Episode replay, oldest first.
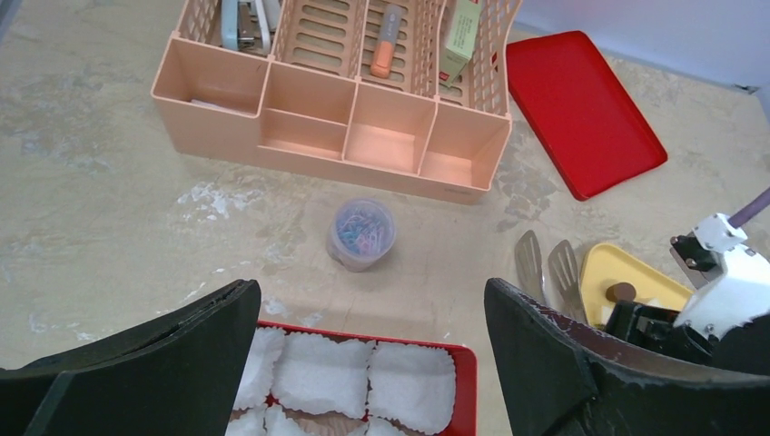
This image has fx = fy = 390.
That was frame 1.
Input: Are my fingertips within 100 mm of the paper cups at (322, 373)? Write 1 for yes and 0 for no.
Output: 0
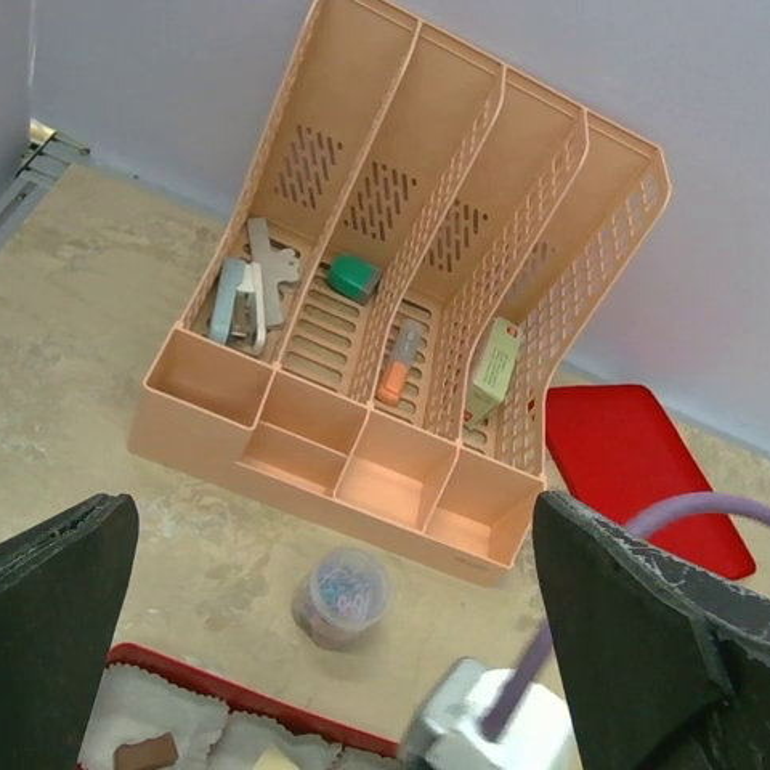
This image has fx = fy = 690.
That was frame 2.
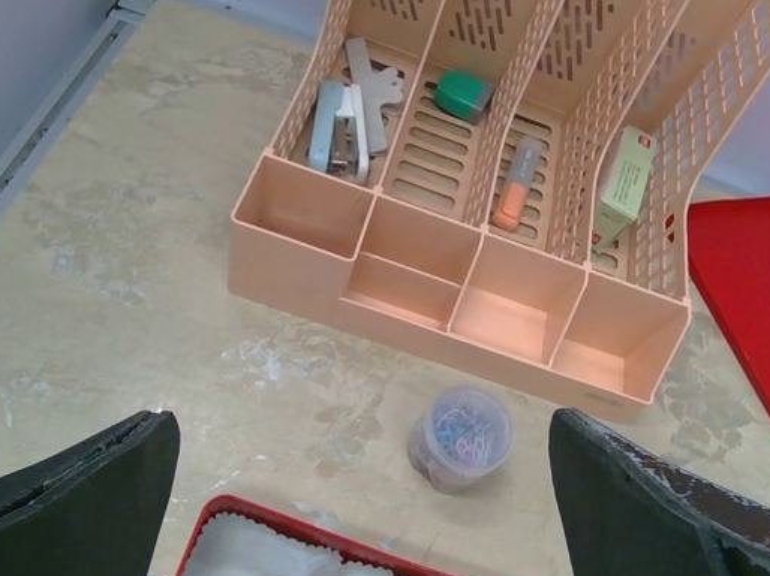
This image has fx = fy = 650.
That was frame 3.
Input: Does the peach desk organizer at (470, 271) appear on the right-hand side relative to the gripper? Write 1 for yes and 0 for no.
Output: 1
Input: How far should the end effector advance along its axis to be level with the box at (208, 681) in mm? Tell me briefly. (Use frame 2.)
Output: 72 mm or so.
